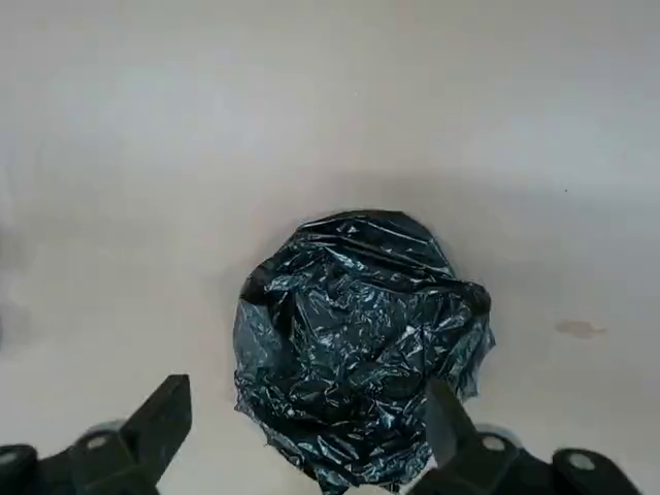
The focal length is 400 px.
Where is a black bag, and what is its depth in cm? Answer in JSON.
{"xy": [358, 311], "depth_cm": 53.4}
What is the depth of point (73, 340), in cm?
56.2
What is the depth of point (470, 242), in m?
0.521
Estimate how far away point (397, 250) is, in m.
0.483
